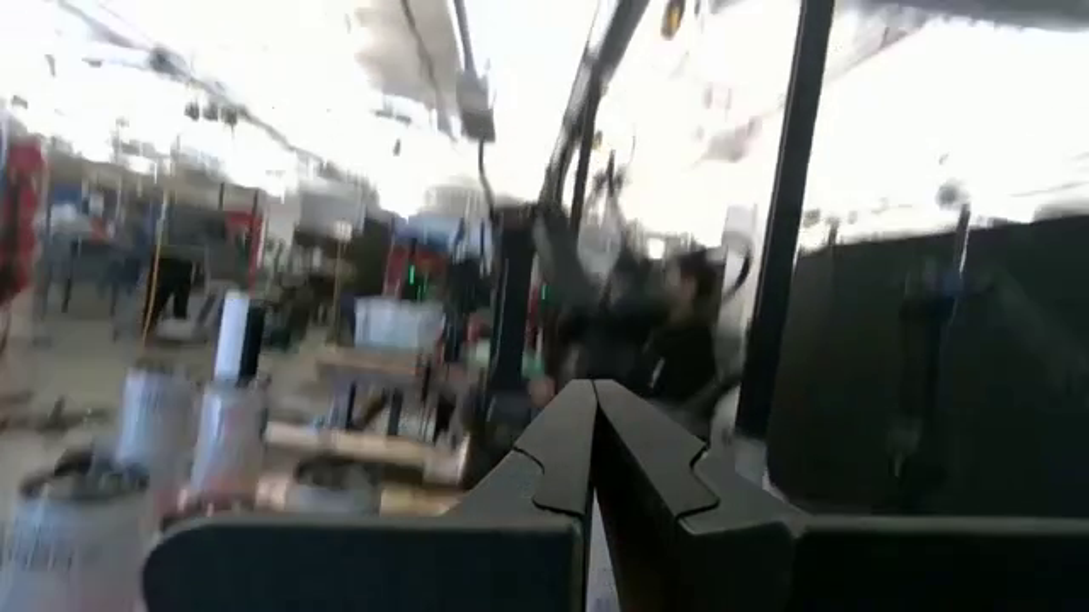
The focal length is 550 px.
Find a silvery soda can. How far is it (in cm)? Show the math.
Pixel: (228, 461)
Opposite edges: (224, 496), (233, 384)
Span in pixels = √((233 − 224)² + (496 − 384)²) = 112 px
Physical span ≈ 10.4 cm
Depth = focal length × physical span / span in pixels = 550 × 10.4 / 112 = 51.1 cm
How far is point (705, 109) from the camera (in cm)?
382.3
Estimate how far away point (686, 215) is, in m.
3.906
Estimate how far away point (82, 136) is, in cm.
398.1
